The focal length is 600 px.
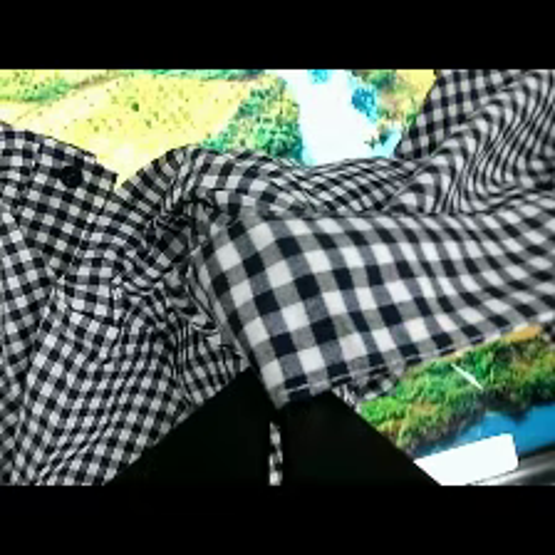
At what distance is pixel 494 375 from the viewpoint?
0.38 m

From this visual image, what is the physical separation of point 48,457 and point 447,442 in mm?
331

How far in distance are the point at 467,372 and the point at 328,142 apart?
168mm

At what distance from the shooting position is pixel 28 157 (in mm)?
317

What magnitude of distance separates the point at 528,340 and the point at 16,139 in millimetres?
326

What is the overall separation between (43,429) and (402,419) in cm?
30.3

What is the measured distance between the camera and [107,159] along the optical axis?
32.4cm

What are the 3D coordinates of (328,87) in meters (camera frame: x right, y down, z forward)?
(0.039, -0.113, 0.337)

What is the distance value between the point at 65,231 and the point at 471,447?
282 mm

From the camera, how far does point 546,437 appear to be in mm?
389

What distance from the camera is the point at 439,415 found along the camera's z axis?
0.38 meters

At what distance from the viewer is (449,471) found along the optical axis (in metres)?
0.38

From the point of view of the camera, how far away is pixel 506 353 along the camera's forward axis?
0.38 metres

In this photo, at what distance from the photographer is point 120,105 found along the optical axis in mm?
322

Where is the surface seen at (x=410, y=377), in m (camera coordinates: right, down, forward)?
(0.094, 0.057, 0.369)

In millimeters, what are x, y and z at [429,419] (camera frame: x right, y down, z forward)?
(108, 84, 375)

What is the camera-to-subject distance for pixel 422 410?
0.37m

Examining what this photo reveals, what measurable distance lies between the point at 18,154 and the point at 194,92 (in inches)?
3.92
